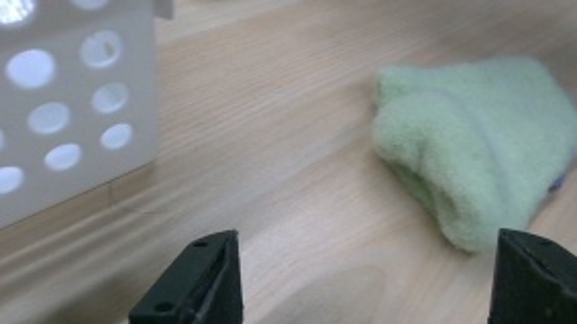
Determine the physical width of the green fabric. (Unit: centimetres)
7.3 centimeters
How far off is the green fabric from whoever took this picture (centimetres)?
16.3 centimeters
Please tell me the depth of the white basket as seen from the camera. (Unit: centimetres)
9.7 centimeters
